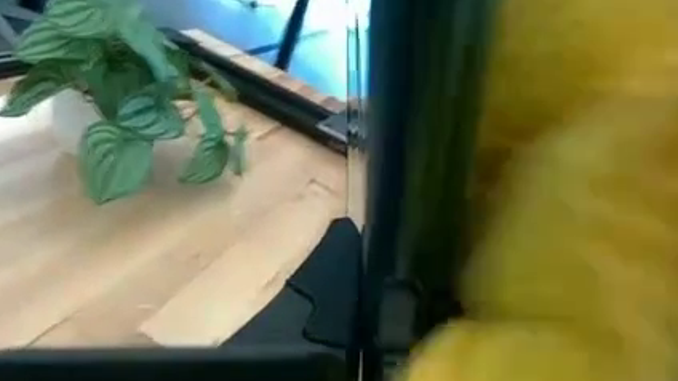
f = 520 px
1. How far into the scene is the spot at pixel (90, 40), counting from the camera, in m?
0.407 m or so.
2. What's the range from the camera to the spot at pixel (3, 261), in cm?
35.9 cm.
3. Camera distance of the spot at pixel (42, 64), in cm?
About 39.6 cm from the camera.
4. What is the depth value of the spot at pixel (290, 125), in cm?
The depth is 70.6 cm.
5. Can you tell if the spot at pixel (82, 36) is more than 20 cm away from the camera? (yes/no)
yes
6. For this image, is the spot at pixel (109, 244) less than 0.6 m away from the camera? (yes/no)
yes
